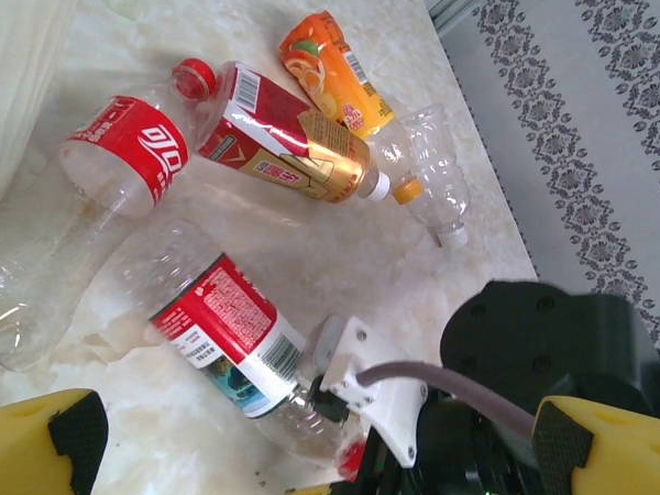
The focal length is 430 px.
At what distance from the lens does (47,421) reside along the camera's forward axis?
0.074 meters

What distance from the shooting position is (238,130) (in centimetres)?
30.9

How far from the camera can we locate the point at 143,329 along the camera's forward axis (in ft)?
0.905

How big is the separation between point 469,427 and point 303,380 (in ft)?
0.293

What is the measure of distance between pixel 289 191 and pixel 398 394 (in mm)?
222

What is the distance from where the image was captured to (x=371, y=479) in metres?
0.231

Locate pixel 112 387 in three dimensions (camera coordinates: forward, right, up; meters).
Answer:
(0.254, -0.131, -0.085)

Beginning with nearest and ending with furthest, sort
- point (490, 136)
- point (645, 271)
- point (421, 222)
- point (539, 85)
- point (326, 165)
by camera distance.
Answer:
point (326, 165), point (421, 222), point (645, 271), point (539, 85), point (490, 136)

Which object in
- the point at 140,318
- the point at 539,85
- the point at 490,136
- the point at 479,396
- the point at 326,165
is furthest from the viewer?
the point at 490,136

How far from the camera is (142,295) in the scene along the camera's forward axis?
283 millimetres

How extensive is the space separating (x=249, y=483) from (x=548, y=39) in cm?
72.9

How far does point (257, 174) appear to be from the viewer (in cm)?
35.5

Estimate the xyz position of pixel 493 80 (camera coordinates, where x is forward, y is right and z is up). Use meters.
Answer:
(0.742, 0.276, 0.282)

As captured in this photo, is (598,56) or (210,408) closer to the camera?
(210,408)

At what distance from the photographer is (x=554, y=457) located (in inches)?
3.43

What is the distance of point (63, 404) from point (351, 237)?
1.180 feet

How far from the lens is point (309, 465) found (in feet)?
1.044

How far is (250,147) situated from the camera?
1.064 ft

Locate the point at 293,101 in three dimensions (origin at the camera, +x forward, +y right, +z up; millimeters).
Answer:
(342, -29, 115)

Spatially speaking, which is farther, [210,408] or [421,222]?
[421,222]

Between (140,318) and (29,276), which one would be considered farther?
(140,318)

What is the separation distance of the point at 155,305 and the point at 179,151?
0.099 meters

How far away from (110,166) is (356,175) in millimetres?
201
